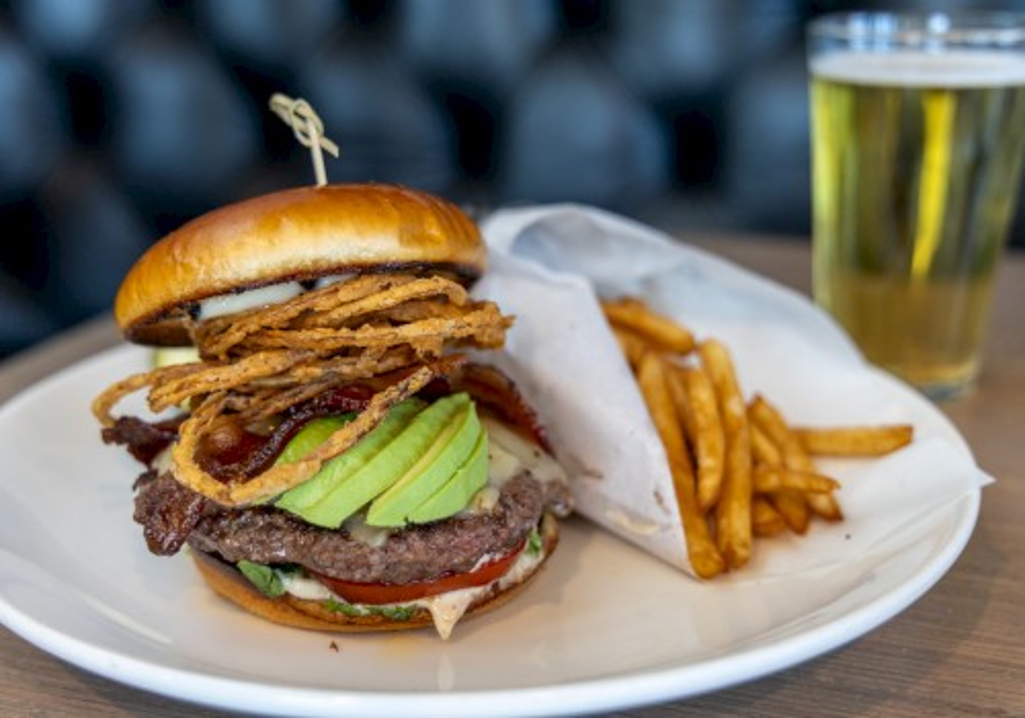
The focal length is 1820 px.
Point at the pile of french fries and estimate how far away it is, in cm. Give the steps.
Location: (730, 442)
Edges: (603, 302), (808, 524)
Apparent size = √((808 - 603)² + (524 - 302)²) = 302 px
True size ≈ 9.2 cm
Distance from the camera = focal length × true size / apparent size = 1820 × 9.2 / 302 = 55.4 cm
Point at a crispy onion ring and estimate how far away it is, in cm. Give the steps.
Location: (310, 366)
Edges: (105, 423), (490, 304)
Apparent size = √((490 - 105)² + (423 - 304)²) = 403 px
True size ≈ 11.0 cm
Distance from the camera = focal length × true size / apparent size = 1820 × 11.0 / 403 = 49.7 cm
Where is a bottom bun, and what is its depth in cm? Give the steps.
Location: (339, 620)
Edges: (220, 595), (536, 575)
Apparent size = √((536 - 220)² + (595 - 575)²) = 317 px
True size ≈ 8.6 cm
Distance from the camera = focal length × true size / apparent size = 1820 × 8.6 / 317 = 49.4 cm
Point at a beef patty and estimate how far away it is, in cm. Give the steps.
Location: (341, 546)
Edges: (136, 517), (562, 513)
Apparent size = √((562 - 136)² + (517 - 513)²) = 426 px
True size ≈ 11.4 cm
Distance from the camera = focal length × true size / apparent size = 1820 × 11.4 / 426 = 48.7 cm
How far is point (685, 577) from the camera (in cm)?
52.6
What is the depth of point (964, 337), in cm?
66.9
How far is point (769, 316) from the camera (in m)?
0.631
